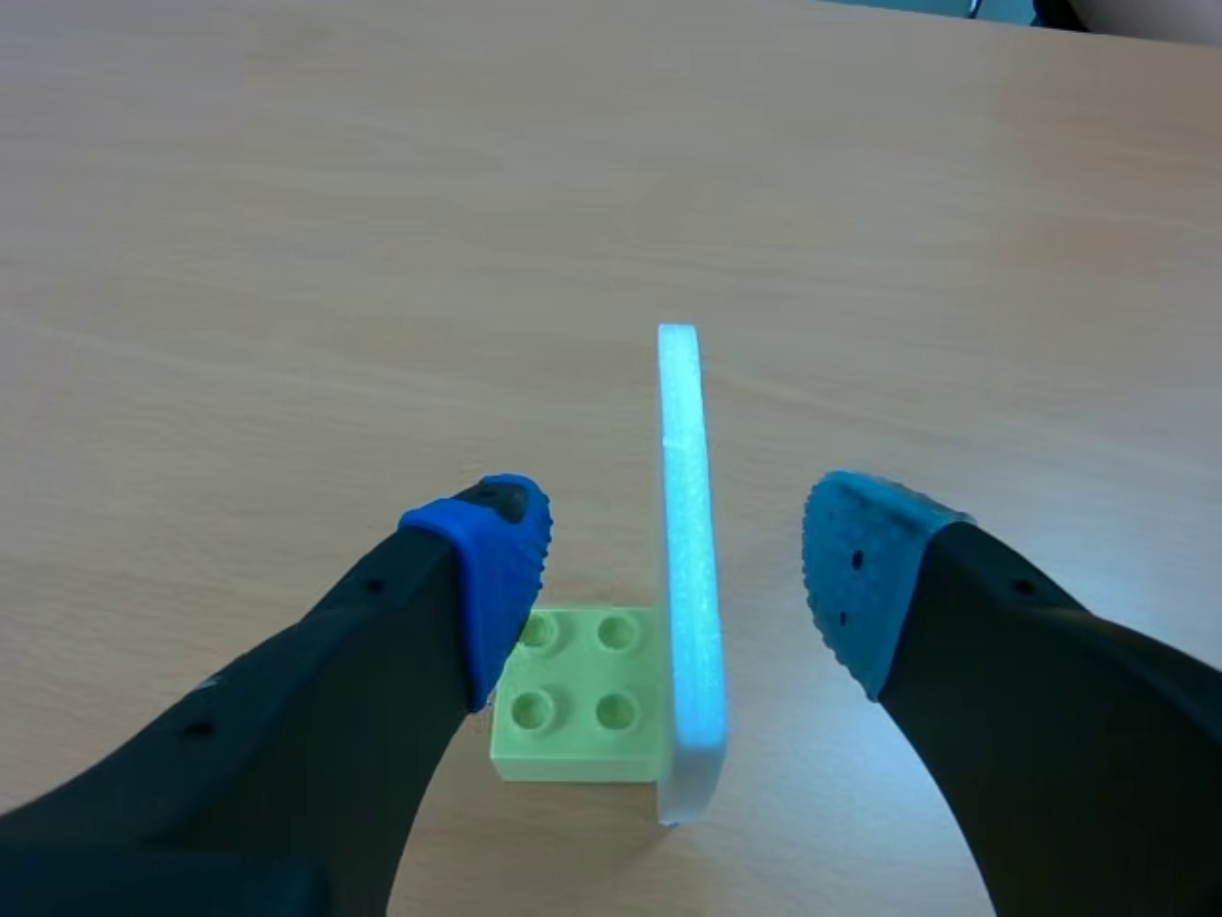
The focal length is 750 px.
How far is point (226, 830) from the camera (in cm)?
6.4
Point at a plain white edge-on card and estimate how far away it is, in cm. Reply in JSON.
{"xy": [680, 497], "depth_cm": 9.3}
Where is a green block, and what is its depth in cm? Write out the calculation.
Location: (579, 688)
Endpoints: (577, 608), (577, 780)
Apparent size = 780 - 608 = 172 px
Real size: about 3.4 cm
Depth = focal length * real size / apparent size = 750 * 3.4 / 172 = 14.8 cm
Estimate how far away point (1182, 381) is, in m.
0.231
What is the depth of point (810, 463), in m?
0.208
